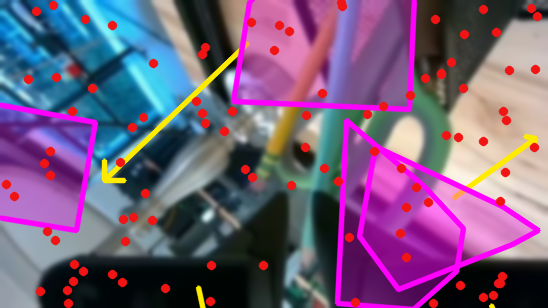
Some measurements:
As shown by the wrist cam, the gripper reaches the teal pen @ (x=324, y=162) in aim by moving up.
